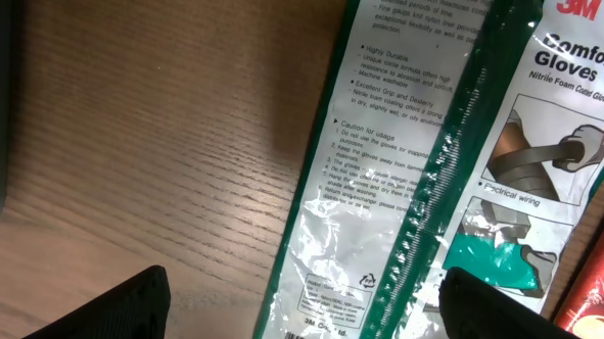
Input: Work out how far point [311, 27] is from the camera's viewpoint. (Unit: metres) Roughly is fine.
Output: 0.15
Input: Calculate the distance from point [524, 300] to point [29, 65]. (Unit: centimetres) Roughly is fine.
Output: 27
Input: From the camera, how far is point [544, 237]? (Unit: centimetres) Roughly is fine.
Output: 15
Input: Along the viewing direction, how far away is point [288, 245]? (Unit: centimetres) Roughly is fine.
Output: 17
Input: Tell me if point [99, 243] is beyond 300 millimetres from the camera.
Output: Nope.
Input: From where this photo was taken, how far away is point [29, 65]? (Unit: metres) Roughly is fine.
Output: 0.17
